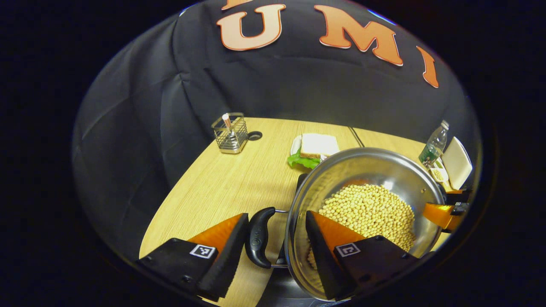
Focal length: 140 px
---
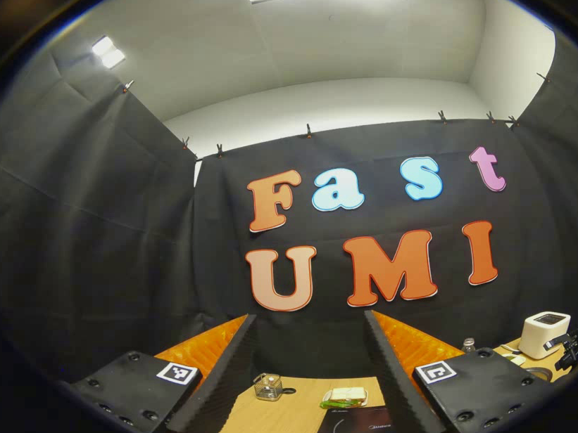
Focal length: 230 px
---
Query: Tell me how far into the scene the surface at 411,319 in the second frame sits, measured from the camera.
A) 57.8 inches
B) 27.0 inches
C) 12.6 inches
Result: B
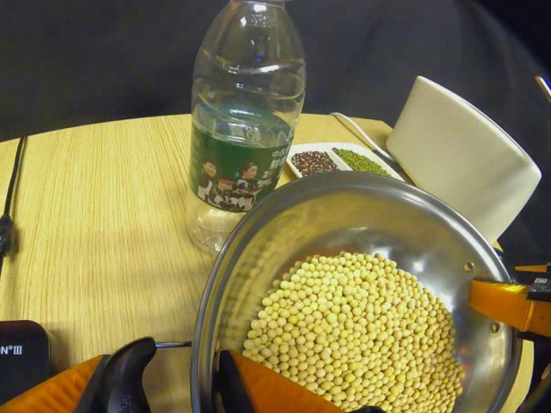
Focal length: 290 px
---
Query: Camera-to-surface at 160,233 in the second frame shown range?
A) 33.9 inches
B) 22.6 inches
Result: A
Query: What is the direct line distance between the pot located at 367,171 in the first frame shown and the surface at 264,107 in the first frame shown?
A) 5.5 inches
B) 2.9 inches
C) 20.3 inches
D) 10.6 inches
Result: C
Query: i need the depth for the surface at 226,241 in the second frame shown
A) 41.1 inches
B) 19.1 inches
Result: A
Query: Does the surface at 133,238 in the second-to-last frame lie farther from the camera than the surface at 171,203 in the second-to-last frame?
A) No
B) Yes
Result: A
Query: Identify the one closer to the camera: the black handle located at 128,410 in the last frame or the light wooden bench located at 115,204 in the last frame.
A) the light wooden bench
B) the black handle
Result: B
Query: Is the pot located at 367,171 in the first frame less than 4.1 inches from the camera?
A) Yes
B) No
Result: B
